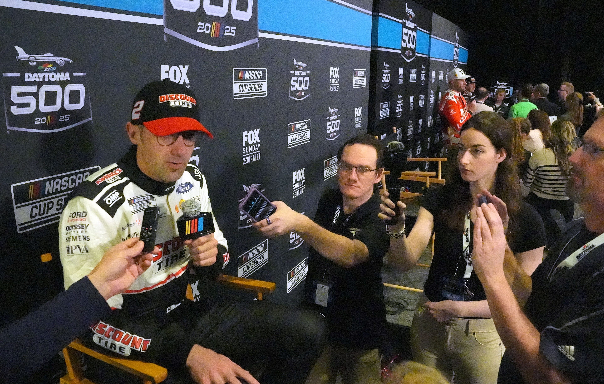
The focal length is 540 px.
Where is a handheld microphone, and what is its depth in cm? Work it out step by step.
Pixel: (194, 220)
Endpoints: (187, 200), (199, 236)
Apparent size = sqrt((199 - 187)^2 + (236 - 200)^2) = 38 px
Actual size ≈ 8.8 cm
Depth = focal length * actual size / apparent size = 540 * 8.8 / 38 = 125.1 cm
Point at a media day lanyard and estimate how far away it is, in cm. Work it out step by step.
Pixel: (467, 247)
Endpoints: (467, 212), (467, 278)
Apparent size = 278 - 212 = 66 px
Actual size ≈ 18.5 cm
Depth = focal length * actual size / apparent size = 540 * 18.5 / 66 = 151.4 cm
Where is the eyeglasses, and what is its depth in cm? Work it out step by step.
Pixel: (174, 137)
Endpoints: (157, 141), (202, 133)
Apparent size = sqrt((202 - 157)^2 + (141 - 133)^2) = 46 px
Actual size ≈ 10.9 cm
Depth = focal length * actual size / apparent size = 540 * 10.9 / 46 = 128.0 cm
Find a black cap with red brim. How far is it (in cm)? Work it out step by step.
Pixel: (167, 109)
Endpoints: (134, 100), (213, 136)
Apparent size = sqrt((213 - 134)^2 + (136 - 100)^2) = 87 px
Actual size ≈ 20.3 cm
Depth = focal length * actual size / apparent size = 540 * 20.3 / 87 = 126.0 cm
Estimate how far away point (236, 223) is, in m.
2.072
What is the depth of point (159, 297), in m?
1.345
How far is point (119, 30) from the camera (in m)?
1.428
